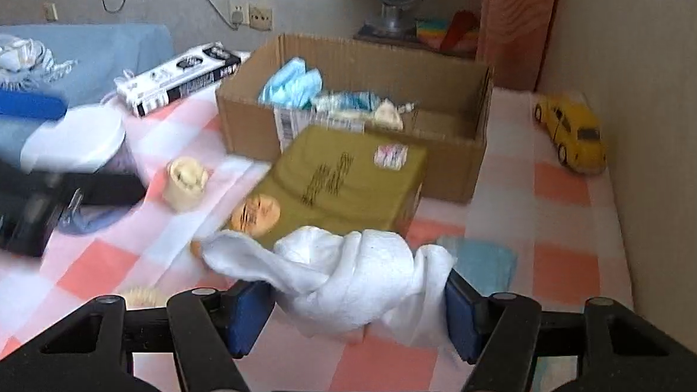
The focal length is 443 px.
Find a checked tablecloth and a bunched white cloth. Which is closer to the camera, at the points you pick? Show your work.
Checked tablecloth: at (567, 274), depth: about 29.6 cm
Bunched white cloth: at (353, 274), depth: about 11.9 cm
Compare the depths: 11.9 < 29.6
Closer: bunched white cloth
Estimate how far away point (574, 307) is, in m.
0.271
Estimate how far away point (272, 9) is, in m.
1.406
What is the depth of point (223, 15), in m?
1.465
